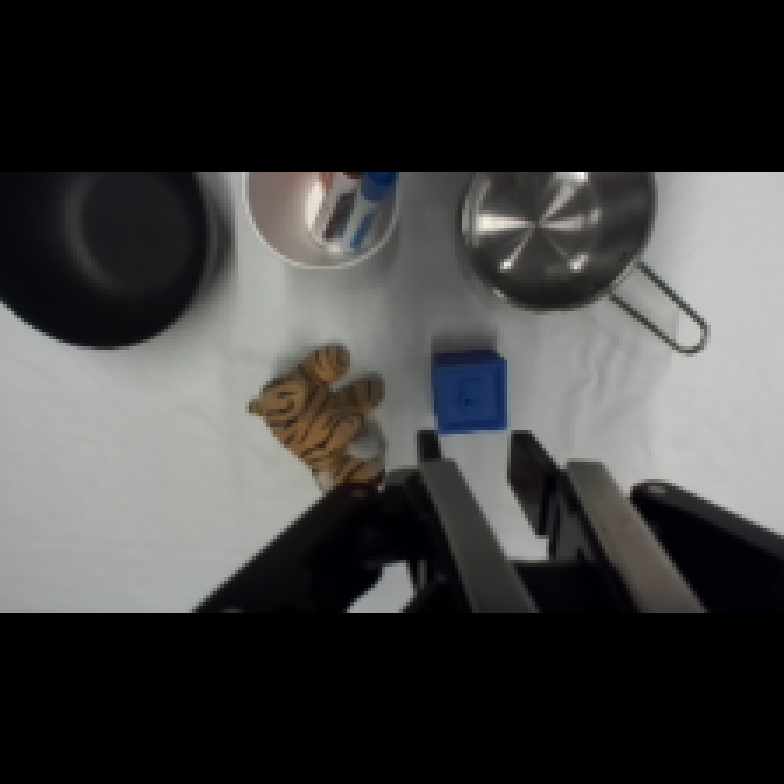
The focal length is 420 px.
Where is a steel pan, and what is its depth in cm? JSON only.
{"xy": [558, 232], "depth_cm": 34.8}
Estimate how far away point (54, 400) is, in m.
0.402
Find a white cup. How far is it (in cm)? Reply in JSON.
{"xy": [320, 215], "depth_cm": 31.4}
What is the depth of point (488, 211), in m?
0.344
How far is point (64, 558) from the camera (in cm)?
44.8
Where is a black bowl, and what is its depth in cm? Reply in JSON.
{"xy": [96, 253], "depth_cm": 36.4}
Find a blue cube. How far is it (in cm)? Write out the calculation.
Position in the image: (470, 386)
Opposite edges: (435, 392), (505, 392)
Span in pixels = 505 − 435 = 70 px
Actual span ≈ 5.5 cm
Depth = focal length × actual span / span in pixels = 420 × 5.5 / 70 = 33.0 cm
